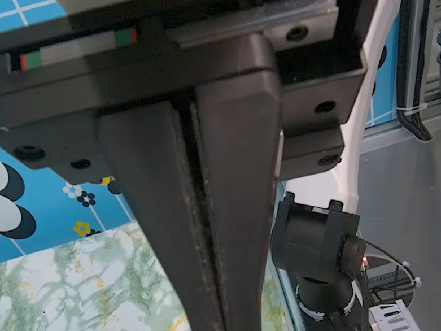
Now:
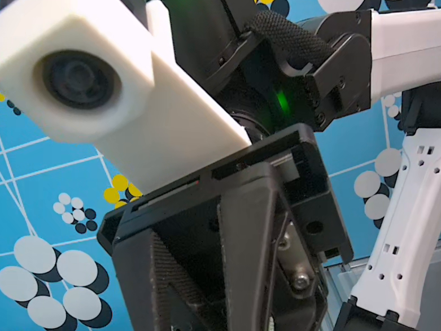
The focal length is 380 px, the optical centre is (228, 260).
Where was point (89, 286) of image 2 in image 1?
[1, 192]
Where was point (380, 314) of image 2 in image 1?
[322, 206]
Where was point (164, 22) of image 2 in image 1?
out of view
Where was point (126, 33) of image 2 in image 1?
out of view
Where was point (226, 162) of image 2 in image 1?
moved
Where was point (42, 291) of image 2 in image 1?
out of view
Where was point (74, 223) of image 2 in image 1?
out of view
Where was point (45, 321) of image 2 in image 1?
out of view
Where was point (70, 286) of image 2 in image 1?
out of view
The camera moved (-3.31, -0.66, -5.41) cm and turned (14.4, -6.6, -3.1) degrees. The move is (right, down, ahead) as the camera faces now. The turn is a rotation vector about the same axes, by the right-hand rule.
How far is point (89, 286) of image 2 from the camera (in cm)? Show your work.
In image 1: (1, 192)
Lens distortion: small
Without the rotation = (1, 192) rotated by (-14.4, 6.6, 3.1) degrees = (61, 279)
Disparity in x = 61 − 89 = -28 px
Pixels from centre = 61 − 228 = -167 px
Depth = (focal length × move right − pixels from centre × move ahead) ÷ disparity = (380 × (-3.31) − (-167) × (-5.41)) ÷ (-28) = (-1257.8 − 903.47) ÷ (-28) = -2161.27 ÷ (-28) = 77.2 cm
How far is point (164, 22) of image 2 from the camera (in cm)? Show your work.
In image 1: out of view, so can't triangulate
Depth ≈ 13.1 cm
